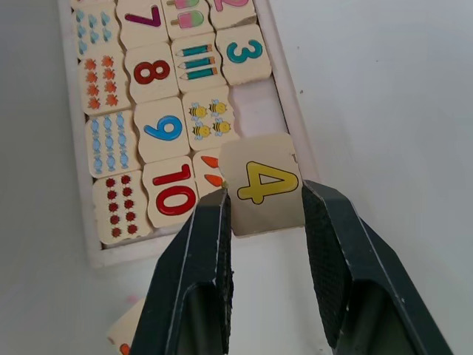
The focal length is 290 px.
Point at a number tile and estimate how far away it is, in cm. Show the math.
Pixel: (160, 121)
Opposite edges: (155, 100), (166, 158)
Size in the image = √((166 - 155)² + (158 - 100)²) = 59 px
Actual size ≈ 3.5 cm
Distance = focal length · actual size / size in the image = 290 · 3.5 / 59 = 17.2 cm
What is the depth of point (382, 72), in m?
0.168
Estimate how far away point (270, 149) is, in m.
0.103
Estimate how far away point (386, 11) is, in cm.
17.4
